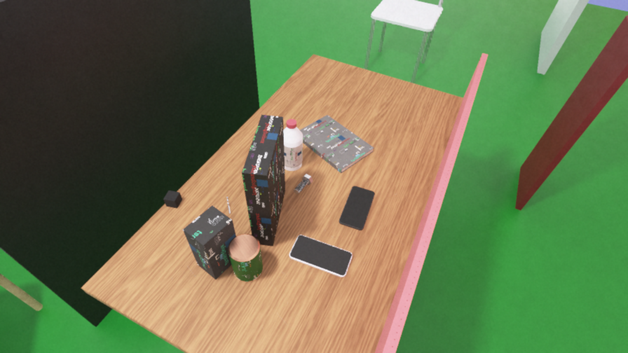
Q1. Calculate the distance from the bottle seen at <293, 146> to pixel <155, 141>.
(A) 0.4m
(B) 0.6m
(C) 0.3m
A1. (B) 0.6m

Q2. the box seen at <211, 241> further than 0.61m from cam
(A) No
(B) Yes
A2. (B) Yes

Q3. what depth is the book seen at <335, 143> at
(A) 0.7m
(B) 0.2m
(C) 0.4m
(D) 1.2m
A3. (D) 1.2m

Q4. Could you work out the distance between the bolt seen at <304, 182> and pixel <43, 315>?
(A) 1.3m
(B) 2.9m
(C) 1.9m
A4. (A) 1.3m

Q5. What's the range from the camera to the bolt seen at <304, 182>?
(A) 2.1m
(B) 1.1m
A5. (B) 1.1m

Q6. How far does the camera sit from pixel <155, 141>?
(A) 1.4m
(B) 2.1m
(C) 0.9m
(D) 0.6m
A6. (A) 1.4m

